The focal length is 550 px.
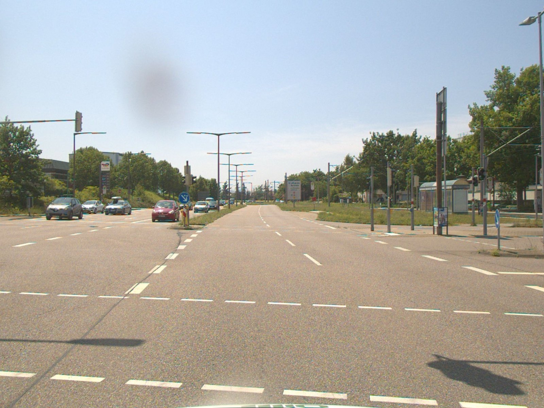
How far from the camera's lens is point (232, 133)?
63164mm

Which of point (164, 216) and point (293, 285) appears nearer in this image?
point (293, 285)

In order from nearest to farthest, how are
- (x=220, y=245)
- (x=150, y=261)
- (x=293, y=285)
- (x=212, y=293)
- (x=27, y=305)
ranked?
(x=27, y=305) < (x=212, y=293) < (x=293, y=285) < (x=150, y=261) < (x=220, y=245)

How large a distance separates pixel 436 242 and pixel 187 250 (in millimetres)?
10091

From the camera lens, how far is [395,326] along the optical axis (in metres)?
6.90

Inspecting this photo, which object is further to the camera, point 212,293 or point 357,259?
point 357,259

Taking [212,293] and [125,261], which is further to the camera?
[125,261]

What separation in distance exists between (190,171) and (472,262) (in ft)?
70.4

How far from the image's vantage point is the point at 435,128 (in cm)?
2636

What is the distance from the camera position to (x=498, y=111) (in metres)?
62.0

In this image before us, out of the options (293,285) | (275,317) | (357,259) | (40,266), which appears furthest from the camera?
(357,259)

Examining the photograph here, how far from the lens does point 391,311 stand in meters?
7.79

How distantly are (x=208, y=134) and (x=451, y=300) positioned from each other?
55981 mm

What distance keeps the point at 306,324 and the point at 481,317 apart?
248 cm

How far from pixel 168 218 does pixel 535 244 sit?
25.2 meters

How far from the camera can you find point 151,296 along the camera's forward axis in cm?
880

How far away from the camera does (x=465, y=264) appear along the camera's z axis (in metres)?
14.1

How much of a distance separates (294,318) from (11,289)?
517cm

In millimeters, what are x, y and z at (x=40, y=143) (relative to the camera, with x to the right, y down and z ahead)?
(-25891, -6438, 60556)

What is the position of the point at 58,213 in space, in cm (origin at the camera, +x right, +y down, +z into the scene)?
(-1531, 67, 3887)

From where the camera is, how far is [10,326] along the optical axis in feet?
21.5

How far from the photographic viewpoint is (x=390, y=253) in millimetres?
17047

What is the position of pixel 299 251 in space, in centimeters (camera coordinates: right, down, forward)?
(85, 142, 1707)
